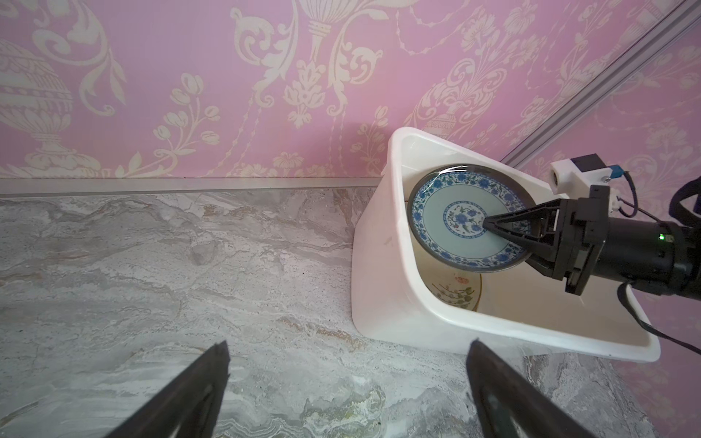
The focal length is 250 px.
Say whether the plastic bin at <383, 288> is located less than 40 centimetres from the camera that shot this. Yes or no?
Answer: yes
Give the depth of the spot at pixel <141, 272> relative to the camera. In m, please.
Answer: Close to 0.284 metres.
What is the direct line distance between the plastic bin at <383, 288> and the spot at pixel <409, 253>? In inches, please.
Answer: roughly 2.6 inches
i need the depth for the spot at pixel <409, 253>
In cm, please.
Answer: It's 20.8 centimetres away.
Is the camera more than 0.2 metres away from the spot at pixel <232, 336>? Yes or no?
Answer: yes
